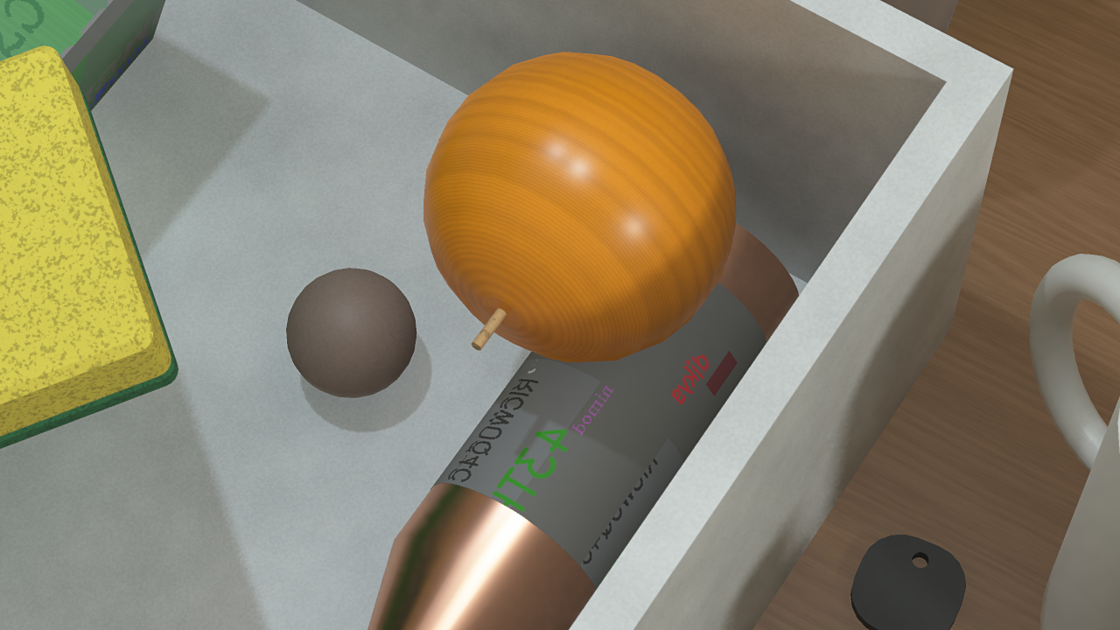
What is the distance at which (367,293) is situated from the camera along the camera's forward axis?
61.4 centimetres

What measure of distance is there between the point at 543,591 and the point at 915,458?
11.2cm

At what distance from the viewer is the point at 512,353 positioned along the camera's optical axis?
63.9 cm

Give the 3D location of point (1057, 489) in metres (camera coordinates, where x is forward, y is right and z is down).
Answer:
(0.622, 0.121, 0.042)

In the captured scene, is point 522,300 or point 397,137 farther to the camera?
point 397,137

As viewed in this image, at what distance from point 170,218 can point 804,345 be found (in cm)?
21.5

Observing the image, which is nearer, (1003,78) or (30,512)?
(1003,78)

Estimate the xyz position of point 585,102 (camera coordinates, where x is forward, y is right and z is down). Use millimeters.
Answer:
(540, 5, -45)

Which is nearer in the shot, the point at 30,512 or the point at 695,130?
the point at 695,130

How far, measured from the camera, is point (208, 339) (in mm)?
643

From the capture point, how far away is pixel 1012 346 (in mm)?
640

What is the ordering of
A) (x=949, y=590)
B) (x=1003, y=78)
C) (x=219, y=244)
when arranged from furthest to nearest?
(x=219, y=244)
(x=949, y=590)
(x=1003, y=78)

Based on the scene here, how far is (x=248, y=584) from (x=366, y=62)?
14.9cm

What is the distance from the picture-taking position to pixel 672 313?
55.1cm

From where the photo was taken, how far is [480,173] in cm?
54.1

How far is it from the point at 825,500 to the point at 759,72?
0.105m

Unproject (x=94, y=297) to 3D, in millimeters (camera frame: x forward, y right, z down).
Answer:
(517, -94, -4)

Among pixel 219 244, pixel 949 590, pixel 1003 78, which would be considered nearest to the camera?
pixel 1003 78

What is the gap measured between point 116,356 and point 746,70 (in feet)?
0.524

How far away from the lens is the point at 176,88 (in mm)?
677

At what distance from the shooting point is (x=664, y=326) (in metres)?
0.555

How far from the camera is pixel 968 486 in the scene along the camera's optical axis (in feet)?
2.043

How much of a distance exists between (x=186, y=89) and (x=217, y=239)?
4.7 centimetres
